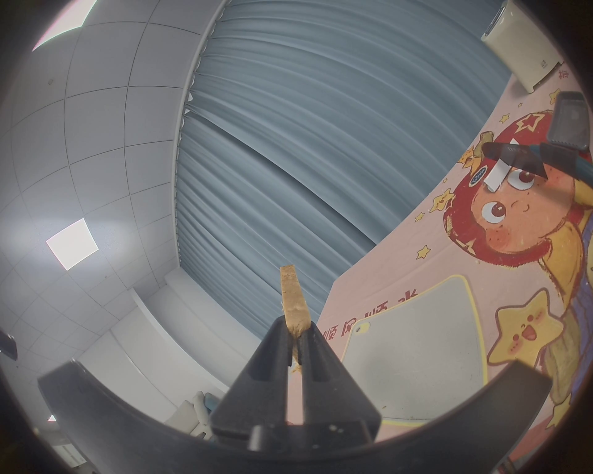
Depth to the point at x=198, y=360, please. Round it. About 93 in.
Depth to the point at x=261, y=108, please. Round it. About 38 in.
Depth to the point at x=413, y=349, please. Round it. About 6 in.
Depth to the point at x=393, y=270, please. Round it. About 14 in.
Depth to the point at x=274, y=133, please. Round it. About 40 in.
